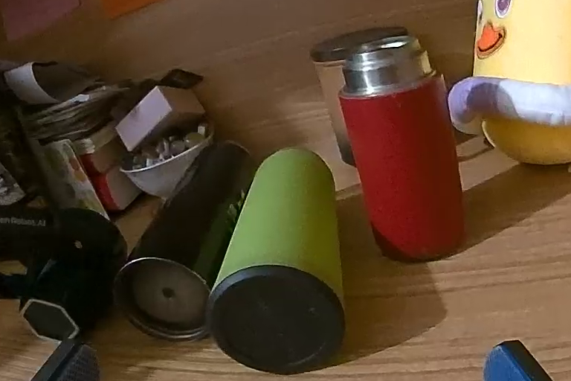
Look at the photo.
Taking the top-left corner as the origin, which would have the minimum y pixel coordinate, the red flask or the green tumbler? the red flask
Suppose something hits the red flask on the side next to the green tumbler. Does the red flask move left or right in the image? right
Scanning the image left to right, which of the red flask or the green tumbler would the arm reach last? the red flask
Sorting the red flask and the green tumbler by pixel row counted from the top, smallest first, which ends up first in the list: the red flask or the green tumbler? the red flask
